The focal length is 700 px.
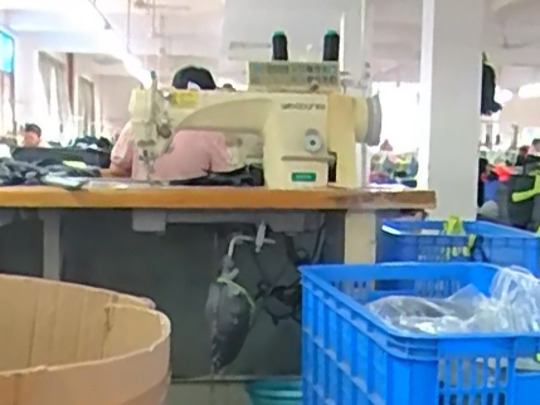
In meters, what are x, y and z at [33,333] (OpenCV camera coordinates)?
(-0.363, 0.202, 1.073)

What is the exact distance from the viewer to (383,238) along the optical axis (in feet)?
6.731

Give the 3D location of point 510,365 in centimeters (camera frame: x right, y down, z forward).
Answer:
(31.3, 21.2, 91.6)

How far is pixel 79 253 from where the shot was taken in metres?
1.744

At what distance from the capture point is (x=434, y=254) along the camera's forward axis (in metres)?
1.924

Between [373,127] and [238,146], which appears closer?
[373,127]

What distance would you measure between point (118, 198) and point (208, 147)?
1.223 meters

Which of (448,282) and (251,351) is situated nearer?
(448,282)

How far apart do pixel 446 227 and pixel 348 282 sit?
973 millimetres

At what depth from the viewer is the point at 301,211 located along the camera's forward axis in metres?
1.455

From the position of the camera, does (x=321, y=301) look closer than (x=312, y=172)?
Yes

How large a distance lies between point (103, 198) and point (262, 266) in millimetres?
561

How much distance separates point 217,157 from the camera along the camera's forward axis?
2.590m

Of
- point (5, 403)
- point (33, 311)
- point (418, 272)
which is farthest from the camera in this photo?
point (418, 272)

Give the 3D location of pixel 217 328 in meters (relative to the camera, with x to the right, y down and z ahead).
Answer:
(-0.109, 0.261, 1.450)

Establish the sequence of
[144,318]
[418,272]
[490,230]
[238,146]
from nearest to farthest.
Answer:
[144,318] < [418,272] < [490,230] < [238,146]

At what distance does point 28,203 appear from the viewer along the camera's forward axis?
1.344m

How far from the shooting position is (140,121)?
151.4cm

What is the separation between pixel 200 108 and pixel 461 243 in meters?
0.775

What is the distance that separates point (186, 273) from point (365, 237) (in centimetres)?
50.1

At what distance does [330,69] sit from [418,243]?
0.602 meters

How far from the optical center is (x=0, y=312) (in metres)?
1.066

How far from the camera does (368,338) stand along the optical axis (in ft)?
3.207
